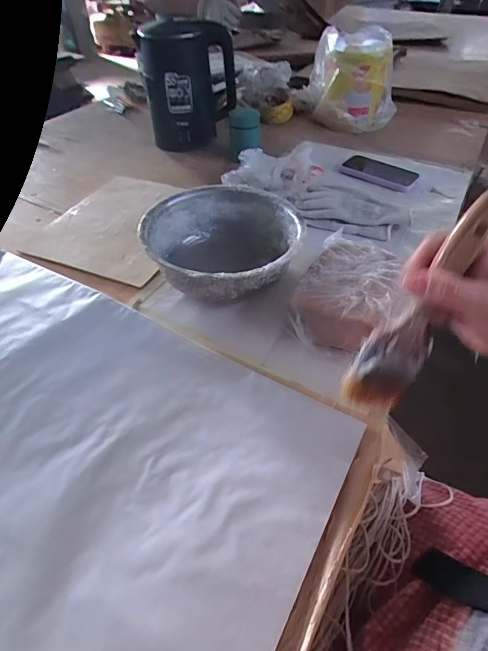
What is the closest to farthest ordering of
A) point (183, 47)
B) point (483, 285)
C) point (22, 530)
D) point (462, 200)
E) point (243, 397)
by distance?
point (483, 285)
point (22, 530)
point (243, 397)
point (462, 200)
point (183, 47)

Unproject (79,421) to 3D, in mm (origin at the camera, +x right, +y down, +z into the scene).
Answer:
(-168, 98, 390)

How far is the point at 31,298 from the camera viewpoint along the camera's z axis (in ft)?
1.640

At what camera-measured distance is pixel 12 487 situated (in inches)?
13.61

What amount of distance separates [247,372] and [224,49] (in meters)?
0.790

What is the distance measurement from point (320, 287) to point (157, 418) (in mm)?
239

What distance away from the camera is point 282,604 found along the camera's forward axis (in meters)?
0.280

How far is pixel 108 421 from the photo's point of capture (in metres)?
0.387

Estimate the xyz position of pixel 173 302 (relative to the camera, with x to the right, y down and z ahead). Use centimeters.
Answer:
(-9.8, -3.2, 53.0)

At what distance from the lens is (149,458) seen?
14.40 inches

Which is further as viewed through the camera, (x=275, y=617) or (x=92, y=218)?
(x=92, y=218)

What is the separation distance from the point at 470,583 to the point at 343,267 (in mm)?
335

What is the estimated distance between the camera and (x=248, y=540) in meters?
0.310

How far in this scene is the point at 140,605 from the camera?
282 mm

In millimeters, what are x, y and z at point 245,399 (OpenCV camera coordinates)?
(2, 79, 408)

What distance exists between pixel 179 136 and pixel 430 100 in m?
0.716

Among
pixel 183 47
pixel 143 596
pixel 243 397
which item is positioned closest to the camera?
pixel 143 596

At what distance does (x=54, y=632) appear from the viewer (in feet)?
0.897

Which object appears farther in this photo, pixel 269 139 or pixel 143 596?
pixel 269 139

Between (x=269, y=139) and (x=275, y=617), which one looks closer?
(x=275, y=617)

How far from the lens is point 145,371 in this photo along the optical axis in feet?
1.410

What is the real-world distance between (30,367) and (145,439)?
0.160 m

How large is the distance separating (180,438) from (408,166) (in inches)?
28.85
